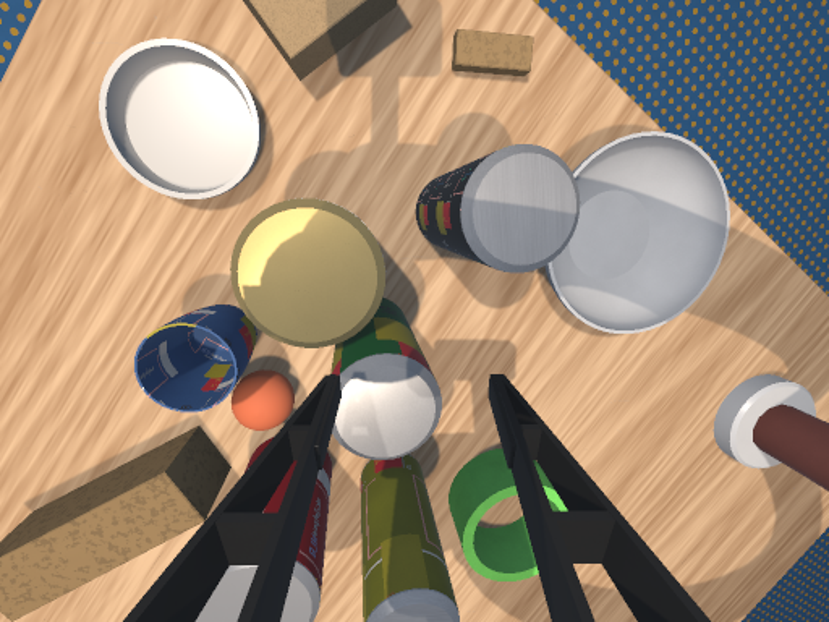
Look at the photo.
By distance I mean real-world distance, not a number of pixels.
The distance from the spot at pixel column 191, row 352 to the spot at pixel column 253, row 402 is 6.1 centimetres.
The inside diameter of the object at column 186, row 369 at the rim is 5.1 centimetres.
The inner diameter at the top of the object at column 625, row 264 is 13.5 centimetres.
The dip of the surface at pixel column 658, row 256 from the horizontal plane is 30°.
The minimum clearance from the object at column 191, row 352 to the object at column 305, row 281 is 3.7 centimetres.
